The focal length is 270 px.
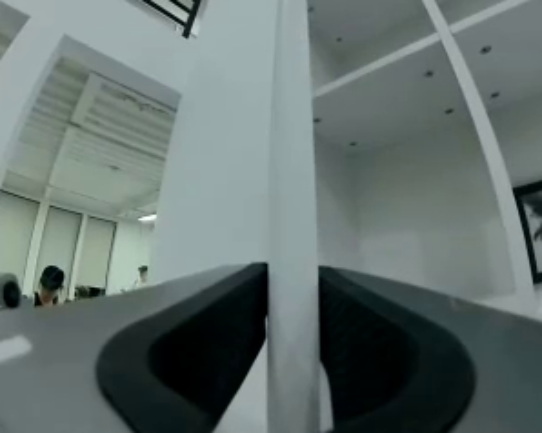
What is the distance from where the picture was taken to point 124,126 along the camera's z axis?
88.78 inches

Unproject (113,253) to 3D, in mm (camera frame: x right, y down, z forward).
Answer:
(-3567, 992, 6071)

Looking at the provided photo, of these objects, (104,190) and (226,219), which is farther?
(104,190)

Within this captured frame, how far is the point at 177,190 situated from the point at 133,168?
2.304 metres

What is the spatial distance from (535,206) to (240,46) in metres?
1.257

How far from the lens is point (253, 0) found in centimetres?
114.2

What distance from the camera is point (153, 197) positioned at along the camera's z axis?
4.244 m

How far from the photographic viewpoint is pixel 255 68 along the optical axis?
3.219 feet

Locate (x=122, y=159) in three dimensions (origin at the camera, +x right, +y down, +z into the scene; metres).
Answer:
(-1.706, -0.578, 2.918)

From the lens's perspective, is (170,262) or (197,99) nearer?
(170,262)

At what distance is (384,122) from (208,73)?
1.200m

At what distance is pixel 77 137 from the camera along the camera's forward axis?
8.000 feet

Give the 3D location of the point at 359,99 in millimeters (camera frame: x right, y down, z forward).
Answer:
(135, -173, 374)

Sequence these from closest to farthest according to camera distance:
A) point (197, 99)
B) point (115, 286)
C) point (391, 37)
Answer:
1. point (391, 37)
2. point (197, 99)
3. point (115, 286)

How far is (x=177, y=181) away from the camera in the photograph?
1290 millimetres

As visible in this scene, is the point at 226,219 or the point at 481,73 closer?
the point at 481,73

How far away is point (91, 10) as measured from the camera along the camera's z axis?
3.583ft

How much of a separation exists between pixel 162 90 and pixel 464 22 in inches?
64.71

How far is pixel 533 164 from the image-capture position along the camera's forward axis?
1.074ft

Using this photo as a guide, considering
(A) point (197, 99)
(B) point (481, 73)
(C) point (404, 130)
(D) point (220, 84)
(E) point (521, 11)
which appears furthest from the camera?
(A) point (197, 99)

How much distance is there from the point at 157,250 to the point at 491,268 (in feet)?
4.231

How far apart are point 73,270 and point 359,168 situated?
683.9 cm

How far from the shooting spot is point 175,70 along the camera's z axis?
1.493 meters
